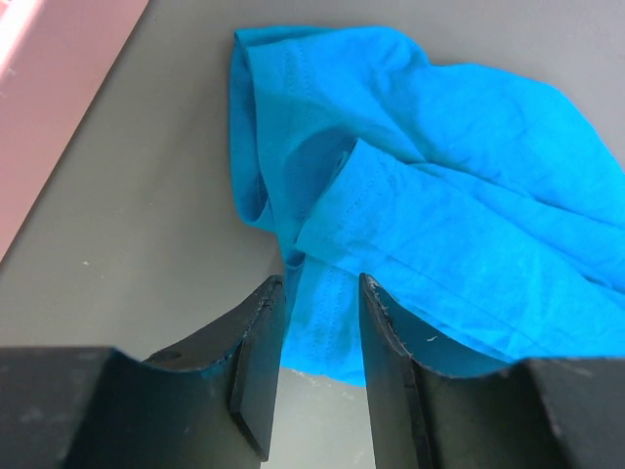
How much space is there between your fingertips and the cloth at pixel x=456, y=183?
Approx. 8.7 cm

